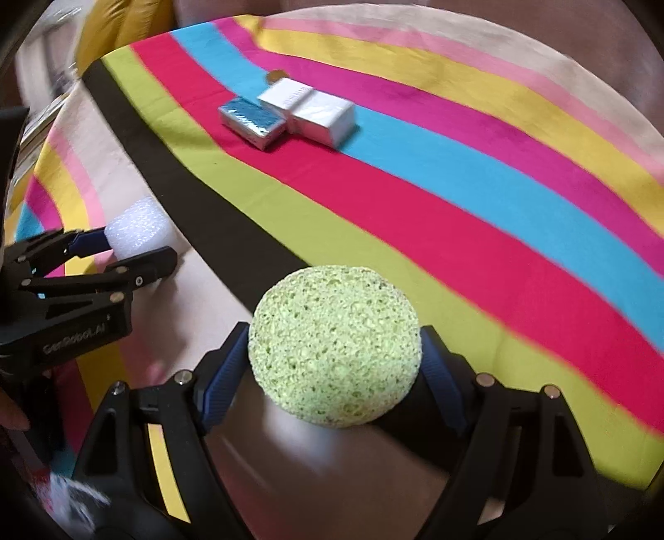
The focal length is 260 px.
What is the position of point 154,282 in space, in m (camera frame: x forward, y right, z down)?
(0.131, -0.114, 0.015)

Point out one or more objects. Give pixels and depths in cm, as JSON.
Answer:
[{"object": "round green sponge", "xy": [334, 347], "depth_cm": 9.4}, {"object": "striped cloth", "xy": [457, 233], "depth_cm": 15.4}]

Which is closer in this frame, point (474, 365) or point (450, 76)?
point (474, 365)

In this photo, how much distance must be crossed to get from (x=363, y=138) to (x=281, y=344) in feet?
0.632

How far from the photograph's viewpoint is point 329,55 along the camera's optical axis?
24.5 cm

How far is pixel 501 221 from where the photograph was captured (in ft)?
0.503

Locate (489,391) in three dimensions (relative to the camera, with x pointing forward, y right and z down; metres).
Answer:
(0.064, 0.051, 0.044)

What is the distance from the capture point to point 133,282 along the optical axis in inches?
4.08

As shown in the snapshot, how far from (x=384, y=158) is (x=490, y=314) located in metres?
0.147

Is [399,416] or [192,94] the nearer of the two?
[399,416]

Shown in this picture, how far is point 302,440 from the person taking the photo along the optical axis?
0.280ft

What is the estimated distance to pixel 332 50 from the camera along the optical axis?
24.1cm

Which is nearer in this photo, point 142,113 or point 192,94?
point 142,113

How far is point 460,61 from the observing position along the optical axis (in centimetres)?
17.1

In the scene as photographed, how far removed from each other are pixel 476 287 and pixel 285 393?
0.115 meters

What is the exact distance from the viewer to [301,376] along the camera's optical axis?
0.091 metres

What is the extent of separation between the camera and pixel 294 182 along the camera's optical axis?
0.187 metres

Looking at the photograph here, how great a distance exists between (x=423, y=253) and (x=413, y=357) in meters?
0.069
